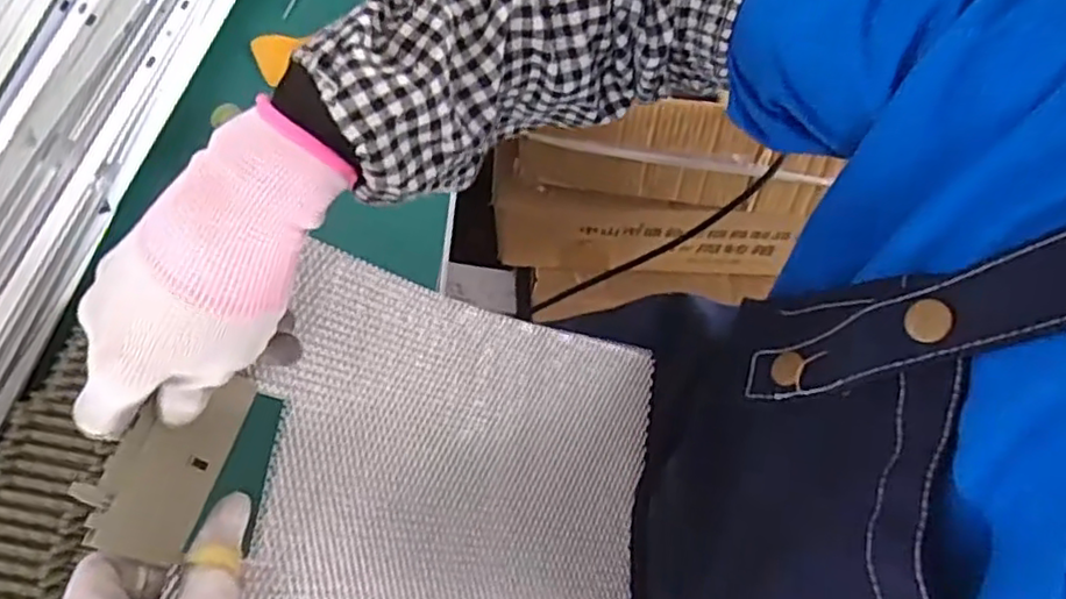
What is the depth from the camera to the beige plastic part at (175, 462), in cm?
32.9
